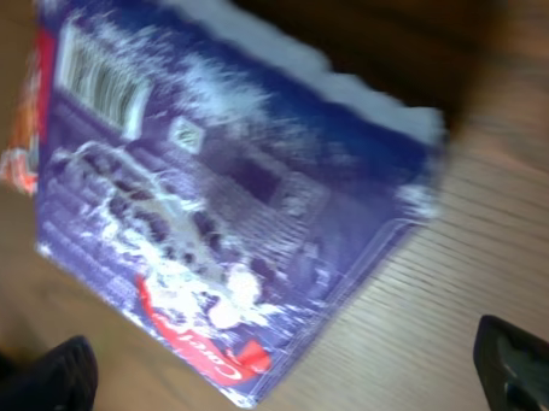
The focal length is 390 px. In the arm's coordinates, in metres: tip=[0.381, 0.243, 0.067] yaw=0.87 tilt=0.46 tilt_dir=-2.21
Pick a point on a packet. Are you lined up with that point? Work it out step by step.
Packet: pixel (237, 170)
Going straight down, the gripper lands at: (303, 310)
Offset right in the picture ≈ -0.019 m
Offset up in the picture ≈ 0.039 m
Picture right, in the arm's axes = (cos(yaw), sin(yaw)) = (cos(0.87), sin(0.87)) = (0.645, 0.764)
Picture up, in the arm's axes = (-sin(yaw), cos(yaw)) = (-0.764, 0.645)
Move = offset right * picture right + offset up * picture up = -0.019 * (0.645, 0.764) + 0.039 * (-0.764, 0.645) = (-0.042, 0.011) m
Target = tip + move = (0.381, 0.243) + (-0.042, 0.011) = (0.339, 0.254) m
Distance to move = sqrt((-0.042)^2 + 0.011^2) = 0.043 m
Lined up (within 0.02 m)? 0.043 >= 0.02, so no
